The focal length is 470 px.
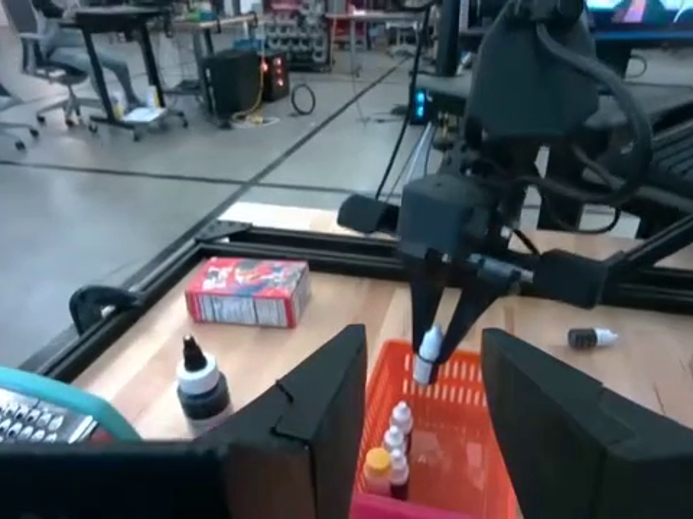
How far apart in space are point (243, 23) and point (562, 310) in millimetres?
5255

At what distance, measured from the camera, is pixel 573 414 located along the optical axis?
64 mm

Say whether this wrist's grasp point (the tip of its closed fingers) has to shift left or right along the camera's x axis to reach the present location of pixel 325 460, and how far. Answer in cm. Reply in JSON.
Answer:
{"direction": "left", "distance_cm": 2.1}

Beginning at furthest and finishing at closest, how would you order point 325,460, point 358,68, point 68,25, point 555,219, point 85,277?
point 358,68
point 68,25
point 85,277
point 555,219
point 325,460

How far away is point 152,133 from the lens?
13.938 feet

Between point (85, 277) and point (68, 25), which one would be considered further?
point (68, 25)

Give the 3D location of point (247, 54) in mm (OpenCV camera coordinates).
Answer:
(-912, -1921, 4455)

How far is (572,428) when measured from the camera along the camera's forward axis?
0.207 ft

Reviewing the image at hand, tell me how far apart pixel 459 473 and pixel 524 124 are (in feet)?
0.86

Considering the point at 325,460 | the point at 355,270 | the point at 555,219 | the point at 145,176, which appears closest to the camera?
the point at 325,460

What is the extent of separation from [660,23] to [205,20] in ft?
14.42

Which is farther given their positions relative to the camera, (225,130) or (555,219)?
(225,130)

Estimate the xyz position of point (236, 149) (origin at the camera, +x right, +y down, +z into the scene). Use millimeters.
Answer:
(-867, -877, 3801)

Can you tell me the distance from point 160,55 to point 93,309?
5065 millimetres

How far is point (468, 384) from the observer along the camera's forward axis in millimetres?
397

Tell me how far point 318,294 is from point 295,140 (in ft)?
11.67

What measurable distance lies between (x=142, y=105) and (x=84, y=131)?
545 millimetres

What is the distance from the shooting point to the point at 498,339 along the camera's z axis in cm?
9.5

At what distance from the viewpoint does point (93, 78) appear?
3983 mm

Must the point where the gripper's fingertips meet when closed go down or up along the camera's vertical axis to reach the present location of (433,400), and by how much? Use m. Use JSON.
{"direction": "down", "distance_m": 0.104}

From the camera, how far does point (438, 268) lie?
0.30 meters

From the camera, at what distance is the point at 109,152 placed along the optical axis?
3.87 m

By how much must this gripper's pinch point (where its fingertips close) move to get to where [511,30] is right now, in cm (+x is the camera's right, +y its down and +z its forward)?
(6.1, -13.1, 11.2)

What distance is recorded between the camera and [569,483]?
2.53 inches

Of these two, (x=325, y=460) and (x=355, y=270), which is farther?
(x=355, y=270)

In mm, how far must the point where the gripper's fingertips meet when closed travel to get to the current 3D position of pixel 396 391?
316

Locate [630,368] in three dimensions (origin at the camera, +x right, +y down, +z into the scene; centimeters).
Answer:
(27.9, 10.7, 43.5)
